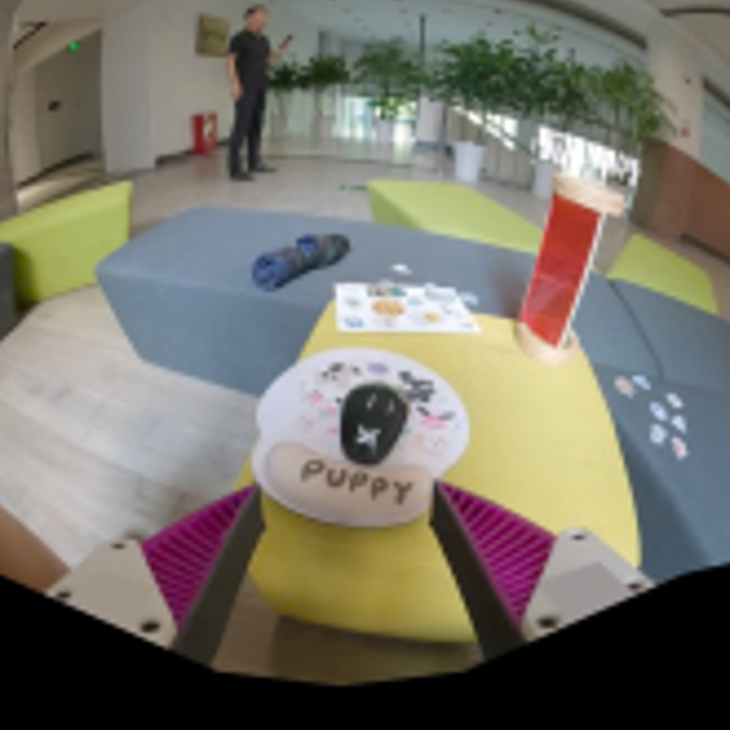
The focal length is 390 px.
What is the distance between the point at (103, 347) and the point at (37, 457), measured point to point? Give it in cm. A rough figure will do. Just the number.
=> 51
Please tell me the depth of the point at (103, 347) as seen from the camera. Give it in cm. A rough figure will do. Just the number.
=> 112
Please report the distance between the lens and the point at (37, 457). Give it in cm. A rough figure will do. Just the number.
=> 73
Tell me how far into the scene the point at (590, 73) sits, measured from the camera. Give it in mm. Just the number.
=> 2544
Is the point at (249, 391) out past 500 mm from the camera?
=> Yes.
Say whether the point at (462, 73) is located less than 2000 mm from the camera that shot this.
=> No.
